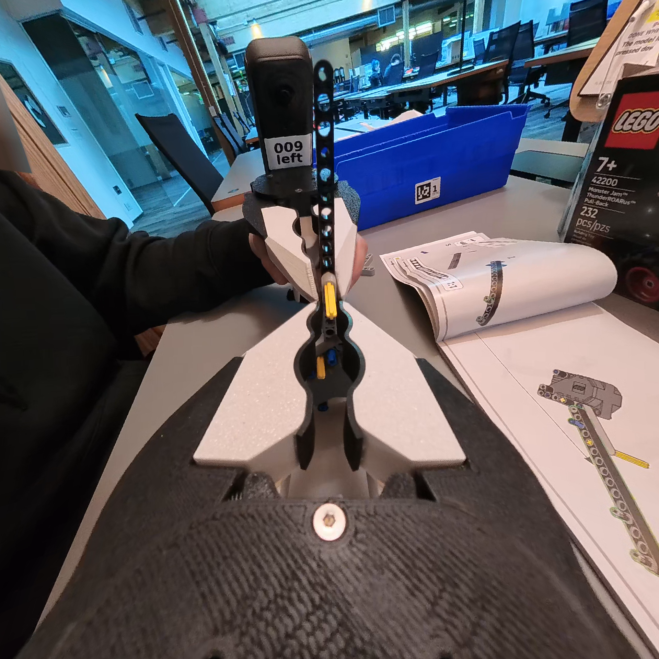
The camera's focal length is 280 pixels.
### Give the depth of the spot at (109,369) relative to the camera.
29.7 centimetres

### Give the depth of the spot at (553,320) relative to the camera.
21.9 centimetres

### Give the depth of the spot at (447,312) relative to the camera.
20.9 centimetres

### Give the depth of the spot at (151,61) relative to the camera.
468.9 centimetres

### Give the depth of the spot at (7,62) relative to the camera.
290.5 centimetres

### Give the depth of the spot at (282,54) relative to the camera.
17.7 centimetres

### Compute the norm of the vector from the spot at (7,62) to the spot at (282,54).
506.3 centimetres

### Where along the depth axis is the spot at (170,286), counting from the camera?
33.8 centimetres

